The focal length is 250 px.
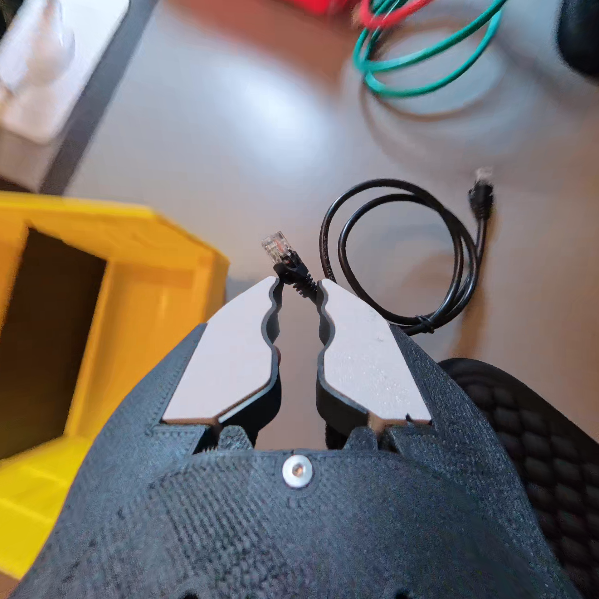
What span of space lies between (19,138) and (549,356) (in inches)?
24.67

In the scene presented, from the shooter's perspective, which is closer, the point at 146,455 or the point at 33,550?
the point at 146,455

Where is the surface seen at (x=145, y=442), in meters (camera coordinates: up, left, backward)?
(-0.033, 0.035, -0.058)

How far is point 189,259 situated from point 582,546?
13.49 inches

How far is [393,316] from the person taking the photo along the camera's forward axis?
202 mm

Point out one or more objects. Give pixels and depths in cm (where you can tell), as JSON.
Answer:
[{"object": "pale tabletop", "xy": [226, 136], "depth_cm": 27.1}, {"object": "green cord", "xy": [421, 71]}, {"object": "yellow bin", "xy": [155, 291], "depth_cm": 26.1}, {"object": "coiled black cord", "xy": [401, 259]}]

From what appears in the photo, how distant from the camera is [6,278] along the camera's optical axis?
0.290m

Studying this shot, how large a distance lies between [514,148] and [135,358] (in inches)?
15.80

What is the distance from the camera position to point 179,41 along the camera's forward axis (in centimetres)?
29.9

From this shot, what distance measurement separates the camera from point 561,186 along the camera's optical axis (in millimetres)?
204

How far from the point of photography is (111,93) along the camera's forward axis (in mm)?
309

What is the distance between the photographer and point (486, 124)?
0.221 m

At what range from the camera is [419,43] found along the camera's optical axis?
0.796 ft

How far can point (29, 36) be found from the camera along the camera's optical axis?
1.107 ft

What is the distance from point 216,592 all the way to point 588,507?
0.251m

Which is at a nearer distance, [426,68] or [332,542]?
[332,542]

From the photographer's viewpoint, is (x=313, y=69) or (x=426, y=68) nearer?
(x=426, y=68)

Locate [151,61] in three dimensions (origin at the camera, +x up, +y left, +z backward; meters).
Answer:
(0.287, 0.178, -0.303)
